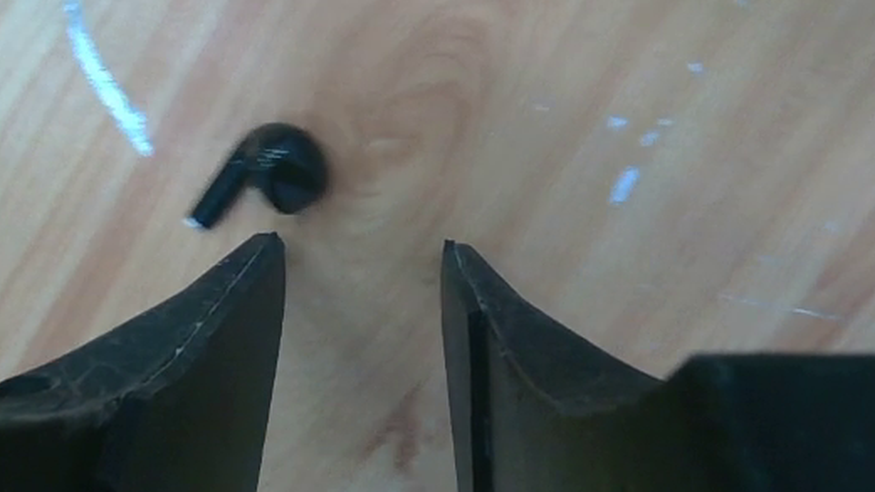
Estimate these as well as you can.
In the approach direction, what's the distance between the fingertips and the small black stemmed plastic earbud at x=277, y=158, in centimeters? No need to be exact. ~1cm
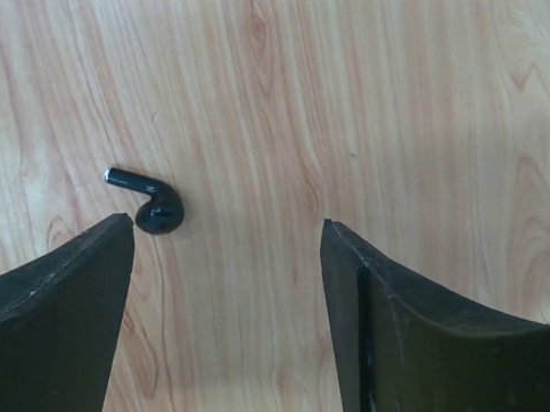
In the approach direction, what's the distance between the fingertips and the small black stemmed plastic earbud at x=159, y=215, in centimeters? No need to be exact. ~2cm
